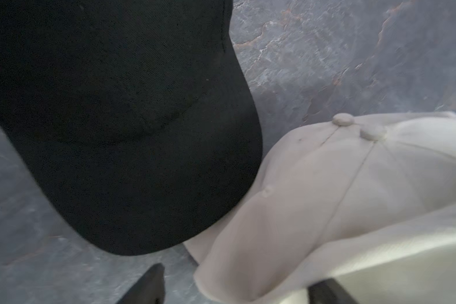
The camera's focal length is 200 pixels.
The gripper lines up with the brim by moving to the left.
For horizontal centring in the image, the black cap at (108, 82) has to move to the right.
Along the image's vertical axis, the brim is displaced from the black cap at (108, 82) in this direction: down.
